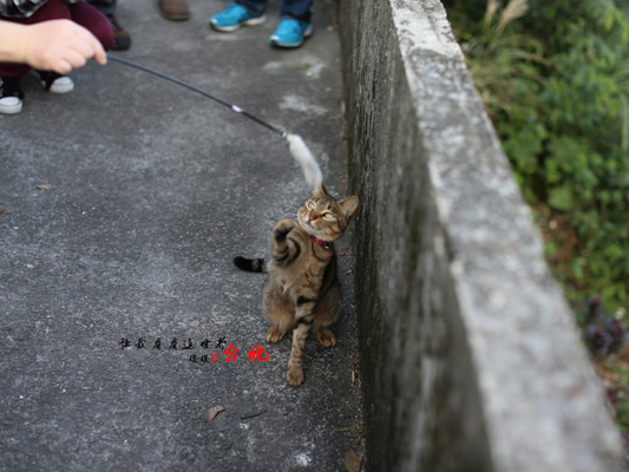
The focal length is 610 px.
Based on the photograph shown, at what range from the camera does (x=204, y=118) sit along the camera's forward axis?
12.7ft

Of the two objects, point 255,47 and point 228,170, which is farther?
point 255,47

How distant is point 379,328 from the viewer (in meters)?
1.96

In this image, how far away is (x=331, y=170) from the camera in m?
3.50

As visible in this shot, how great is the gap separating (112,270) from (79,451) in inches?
35.6

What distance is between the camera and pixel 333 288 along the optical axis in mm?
2507

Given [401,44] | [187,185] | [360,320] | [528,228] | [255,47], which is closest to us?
[528,228]

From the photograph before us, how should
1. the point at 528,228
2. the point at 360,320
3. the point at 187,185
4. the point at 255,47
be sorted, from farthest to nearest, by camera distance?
the point at 255,47 > the point at 187,185 > the point at 360,320 > the point at 528,228

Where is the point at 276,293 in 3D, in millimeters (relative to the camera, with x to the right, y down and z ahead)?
(-151, 230, 2463)

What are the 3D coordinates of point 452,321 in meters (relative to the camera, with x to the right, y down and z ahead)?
(0.25, 0.15, 1.09)

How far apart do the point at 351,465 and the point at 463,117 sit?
1.24 m

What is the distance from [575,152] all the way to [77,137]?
375 centimetres

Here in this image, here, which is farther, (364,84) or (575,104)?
(575,104)

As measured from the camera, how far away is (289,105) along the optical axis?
13.3 ft

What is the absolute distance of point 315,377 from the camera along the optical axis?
2.41 metres

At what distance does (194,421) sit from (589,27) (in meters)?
4.79

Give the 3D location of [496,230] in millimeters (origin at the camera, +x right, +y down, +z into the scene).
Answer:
(354, -10, 1184)

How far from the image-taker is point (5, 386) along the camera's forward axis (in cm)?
223

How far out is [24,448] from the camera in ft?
6.73

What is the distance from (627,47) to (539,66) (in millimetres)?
719

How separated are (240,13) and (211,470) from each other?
12.7 feet

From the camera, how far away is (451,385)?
1080 mm

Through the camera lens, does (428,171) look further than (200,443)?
No
